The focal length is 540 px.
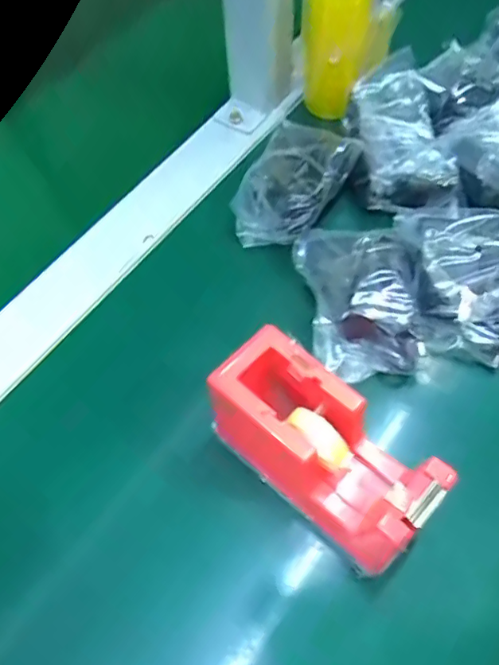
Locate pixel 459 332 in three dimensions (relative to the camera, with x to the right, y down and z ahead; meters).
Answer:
(0.140, 0.000, 0.355)

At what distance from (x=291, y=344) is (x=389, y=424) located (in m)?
0.18

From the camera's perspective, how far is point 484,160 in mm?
421

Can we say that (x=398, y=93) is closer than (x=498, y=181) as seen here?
No

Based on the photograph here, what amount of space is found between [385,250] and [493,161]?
0.12 m

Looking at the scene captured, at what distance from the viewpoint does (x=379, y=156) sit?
0.42 m

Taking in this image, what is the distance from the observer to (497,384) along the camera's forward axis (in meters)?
0.36

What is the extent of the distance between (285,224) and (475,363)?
0.537 ft

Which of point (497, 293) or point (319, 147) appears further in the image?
point (319, 147)

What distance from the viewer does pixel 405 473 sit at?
0.940ft

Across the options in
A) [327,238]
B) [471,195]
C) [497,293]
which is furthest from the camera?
[471,195]

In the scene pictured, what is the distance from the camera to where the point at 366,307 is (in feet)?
1.14

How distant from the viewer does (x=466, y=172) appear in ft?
1.39

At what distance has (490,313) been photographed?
0.35 meters

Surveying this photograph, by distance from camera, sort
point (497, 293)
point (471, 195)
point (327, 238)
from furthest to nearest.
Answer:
point (471, 195)
point (327, 238)
point (497, 293)

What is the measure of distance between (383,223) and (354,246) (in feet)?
0.23

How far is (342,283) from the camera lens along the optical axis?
1.178ft

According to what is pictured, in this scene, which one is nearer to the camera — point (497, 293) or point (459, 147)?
point (497, 293)

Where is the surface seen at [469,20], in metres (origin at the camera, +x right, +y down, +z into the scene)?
(0.324, -0.453, 0.836)

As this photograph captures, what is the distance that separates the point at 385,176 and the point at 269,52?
14.6cm

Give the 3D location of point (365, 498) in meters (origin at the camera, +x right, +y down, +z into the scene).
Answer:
(0.064, 0.091, 0.286)

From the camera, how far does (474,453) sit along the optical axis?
15.87 inches

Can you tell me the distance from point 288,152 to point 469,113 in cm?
15.4
